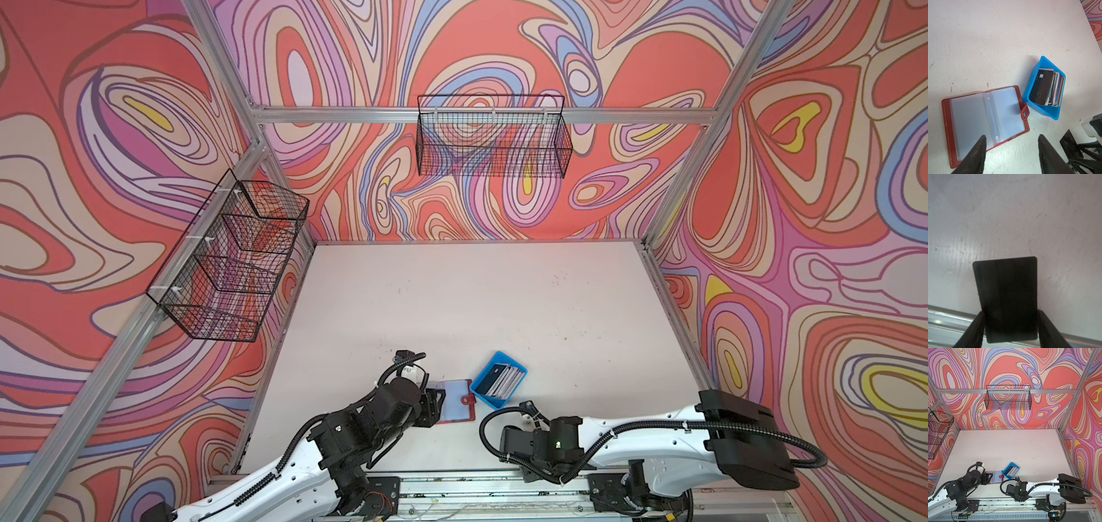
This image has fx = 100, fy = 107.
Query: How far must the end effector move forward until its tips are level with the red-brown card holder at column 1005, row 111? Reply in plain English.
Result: The red-brown card holder at column 1005, row 111: 0.102 m.
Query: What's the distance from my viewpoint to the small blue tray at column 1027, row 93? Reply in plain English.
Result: I'd estimate 0.209 m.
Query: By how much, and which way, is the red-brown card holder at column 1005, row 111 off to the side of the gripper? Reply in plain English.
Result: My estimate is 0.014 m left.
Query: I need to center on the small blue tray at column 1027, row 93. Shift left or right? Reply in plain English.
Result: From what I can see, right.
